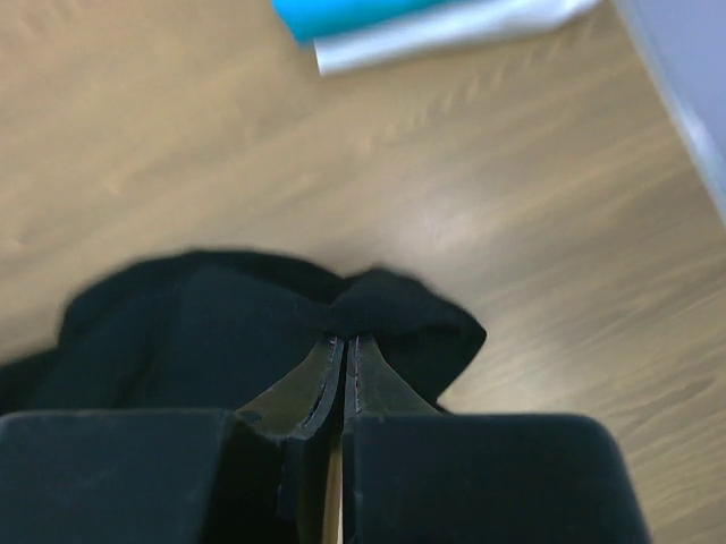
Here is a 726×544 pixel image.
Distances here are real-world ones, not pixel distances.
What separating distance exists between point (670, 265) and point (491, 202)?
147 mm

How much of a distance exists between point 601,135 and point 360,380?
0.35 m

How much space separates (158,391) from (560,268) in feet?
1.10

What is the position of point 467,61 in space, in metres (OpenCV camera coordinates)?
(0.084, -0.175, 0.366)

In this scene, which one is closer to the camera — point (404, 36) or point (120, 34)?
point (404, 36)

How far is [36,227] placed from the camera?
0.40m

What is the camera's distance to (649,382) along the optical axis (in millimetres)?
345

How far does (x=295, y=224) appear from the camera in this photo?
37.6 cm

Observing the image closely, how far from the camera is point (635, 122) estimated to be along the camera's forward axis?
1.154 ft

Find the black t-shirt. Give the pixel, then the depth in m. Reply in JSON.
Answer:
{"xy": [182, 329], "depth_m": 0.359}

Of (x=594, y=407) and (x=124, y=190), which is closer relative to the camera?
(x=594, y=407)

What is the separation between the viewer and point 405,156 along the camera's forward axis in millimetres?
369

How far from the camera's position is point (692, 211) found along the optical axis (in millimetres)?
346

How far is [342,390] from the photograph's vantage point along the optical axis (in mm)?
93

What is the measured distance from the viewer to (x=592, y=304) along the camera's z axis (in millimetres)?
351

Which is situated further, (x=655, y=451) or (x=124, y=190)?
(x=124, y=190)

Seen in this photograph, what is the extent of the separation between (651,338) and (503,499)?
384 mm

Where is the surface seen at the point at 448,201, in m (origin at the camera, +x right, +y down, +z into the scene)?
(0.068, -0.060, 0.365)
